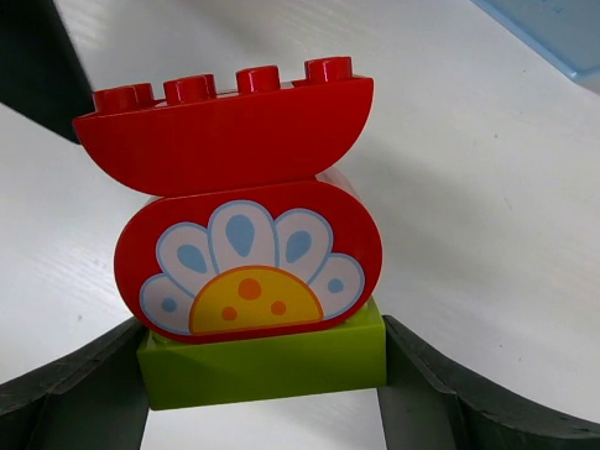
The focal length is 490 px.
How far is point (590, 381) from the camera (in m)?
0.245
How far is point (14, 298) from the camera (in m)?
0.273
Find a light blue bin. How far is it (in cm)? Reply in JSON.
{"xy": [590, 21], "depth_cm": 17.4}
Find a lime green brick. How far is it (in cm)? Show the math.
Location: (343, 357)
Opposite edges: (143, 379), (384, 341)
Apparent size = √((384 - 143)² + (379 - 341)²) = 244 px
True size ≈ 6.2 cm
Depth = focal length · true size / apparent size = 490 · 6.2 / 244 = 12.5 cm
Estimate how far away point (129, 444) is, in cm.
11.9
